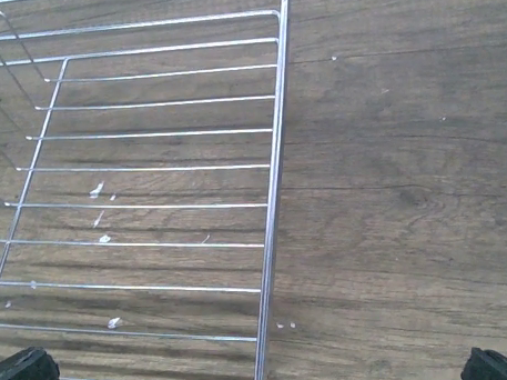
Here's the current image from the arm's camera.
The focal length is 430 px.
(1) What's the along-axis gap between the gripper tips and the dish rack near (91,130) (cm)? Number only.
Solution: 30.4
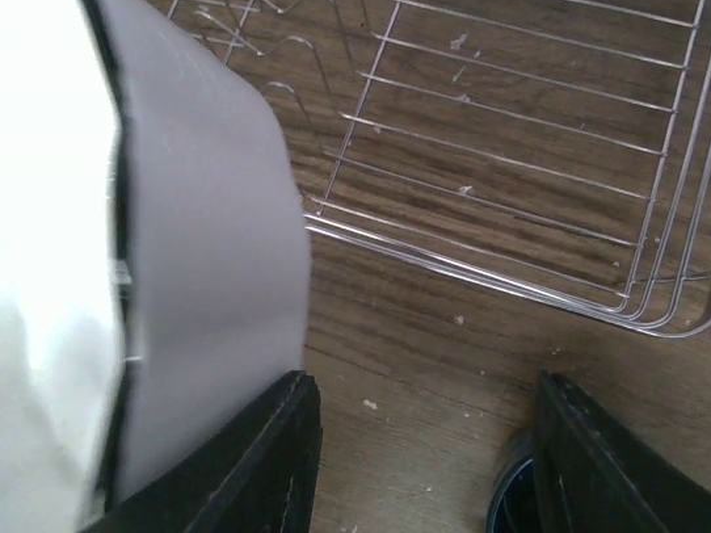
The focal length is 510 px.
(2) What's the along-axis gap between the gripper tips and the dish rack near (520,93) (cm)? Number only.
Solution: 28.8
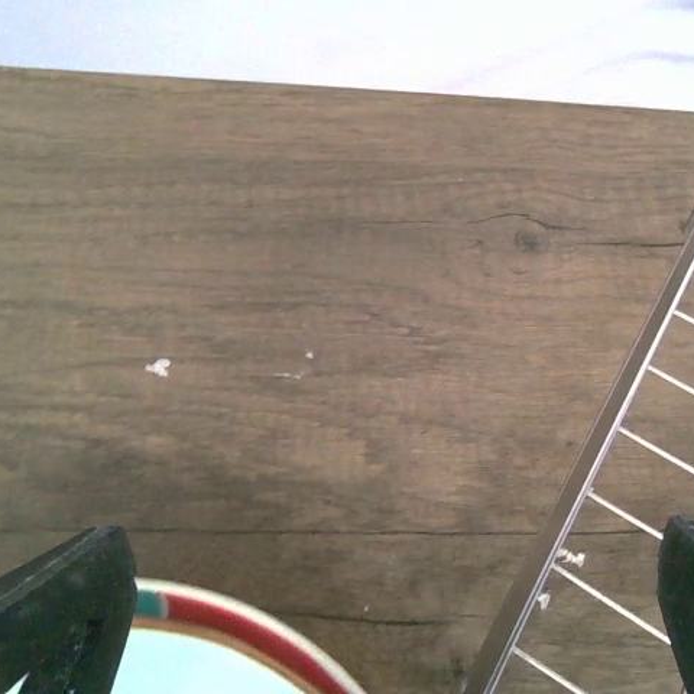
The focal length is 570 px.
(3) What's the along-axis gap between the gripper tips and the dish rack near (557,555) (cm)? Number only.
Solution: 9.5
